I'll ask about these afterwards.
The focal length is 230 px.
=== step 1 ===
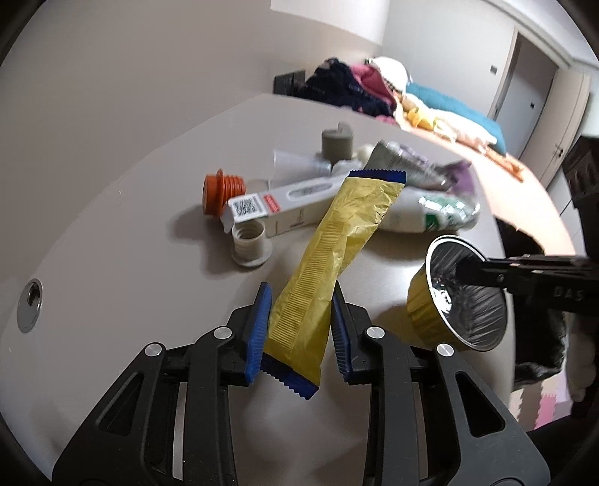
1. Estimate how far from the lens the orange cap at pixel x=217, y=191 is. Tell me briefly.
171 mm from the camera.
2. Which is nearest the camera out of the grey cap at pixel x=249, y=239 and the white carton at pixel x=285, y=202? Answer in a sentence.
The nearer one is the grey cap.
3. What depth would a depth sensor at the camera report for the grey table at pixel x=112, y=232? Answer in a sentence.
I'd say 175 mm.
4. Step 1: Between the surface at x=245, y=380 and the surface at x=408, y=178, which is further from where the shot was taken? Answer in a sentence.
My answer is the surface at x=408, y=178.
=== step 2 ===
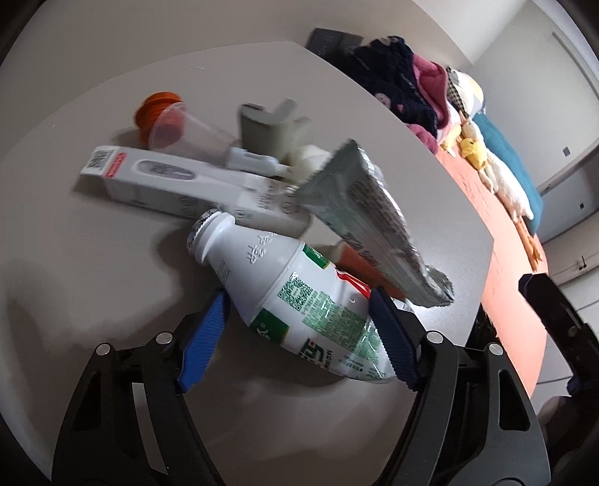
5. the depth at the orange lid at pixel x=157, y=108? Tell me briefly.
Approximately 119 mm.
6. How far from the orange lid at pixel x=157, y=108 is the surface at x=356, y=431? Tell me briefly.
roughly 266 mm
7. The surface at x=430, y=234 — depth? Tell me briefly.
213 mm, roughly.
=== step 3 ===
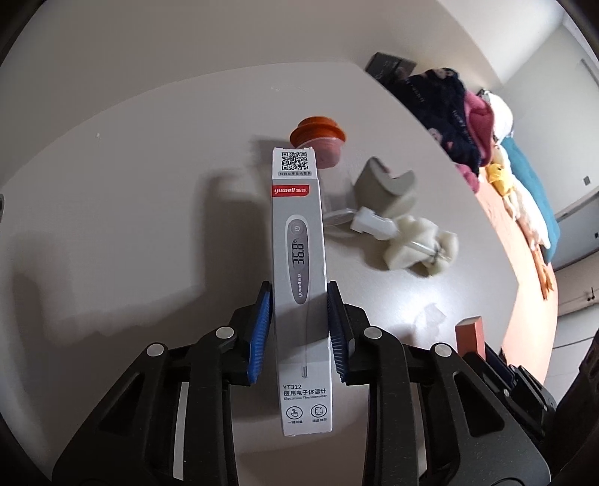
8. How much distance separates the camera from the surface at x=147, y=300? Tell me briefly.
Depth: 117 mm.
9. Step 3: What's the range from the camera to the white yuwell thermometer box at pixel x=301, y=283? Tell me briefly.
About 108 mm from the camera.
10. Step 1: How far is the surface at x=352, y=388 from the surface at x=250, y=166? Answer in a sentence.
It comes to 243 mm.
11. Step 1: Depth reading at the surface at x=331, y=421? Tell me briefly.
Close to 105 mm.
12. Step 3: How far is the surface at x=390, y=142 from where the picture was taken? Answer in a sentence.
The depth is 250 mm.
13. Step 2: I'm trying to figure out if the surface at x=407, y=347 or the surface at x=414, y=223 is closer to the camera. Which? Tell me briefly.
Going with the surface at x=407, y=347.
